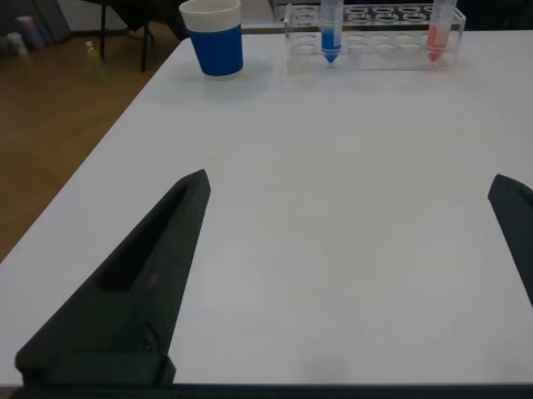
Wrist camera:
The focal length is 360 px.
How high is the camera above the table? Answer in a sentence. The camera is at 222 millimeters.
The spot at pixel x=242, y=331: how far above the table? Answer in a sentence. It's 0 millimeters up.
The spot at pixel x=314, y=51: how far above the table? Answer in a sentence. It's 25 millimeters up.
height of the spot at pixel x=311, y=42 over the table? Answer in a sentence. Its height is 31 millimeters.
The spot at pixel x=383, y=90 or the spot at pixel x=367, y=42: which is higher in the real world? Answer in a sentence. It's the spot at pixel x=367, y=42.
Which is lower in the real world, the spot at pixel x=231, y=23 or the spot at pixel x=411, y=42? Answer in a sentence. It's the spot at pixel x=411, y=42.
